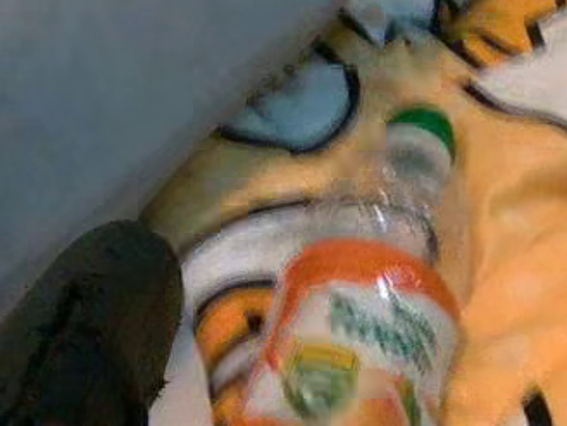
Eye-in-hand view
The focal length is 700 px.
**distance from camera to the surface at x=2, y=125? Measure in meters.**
0.185 meters

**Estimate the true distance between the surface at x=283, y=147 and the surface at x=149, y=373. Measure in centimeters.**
20.2 centimeters

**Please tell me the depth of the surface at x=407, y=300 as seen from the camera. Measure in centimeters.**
19.7 centimeters

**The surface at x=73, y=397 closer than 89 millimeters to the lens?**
yes

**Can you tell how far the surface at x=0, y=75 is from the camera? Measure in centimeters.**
18.3 centimeters

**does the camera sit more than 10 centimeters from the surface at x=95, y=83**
yes

